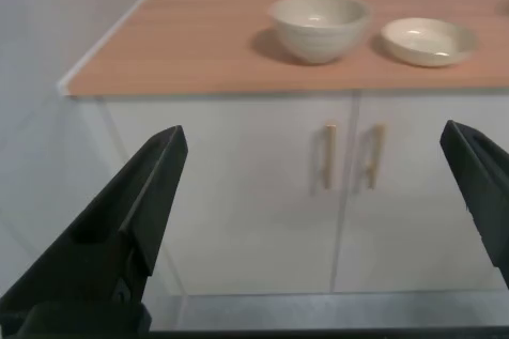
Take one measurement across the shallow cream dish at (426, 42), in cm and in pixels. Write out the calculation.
Physical size ≈ 14.6 cm
Endpoints: (380, 39), (472, 45)
Size in the image = sqrt((472 - 380)^2 + (45 - 39)^2) = 92 px
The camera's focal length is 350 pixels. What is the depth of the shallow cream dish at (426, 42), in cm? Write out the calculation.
Depth = focal length * physical size / size in the image = 350 * 14.6 / 92 = 55.5 cm
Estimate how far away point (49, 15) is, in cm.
44.9
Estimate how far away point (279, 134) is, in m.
0.55
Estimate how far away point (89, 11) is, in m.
0.53
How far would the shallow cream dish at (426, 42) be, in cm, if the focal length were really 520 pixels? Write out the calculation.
Depth = focal length * physical size / size in the image = 520 * 14.6 / 92 = 82.5 cm
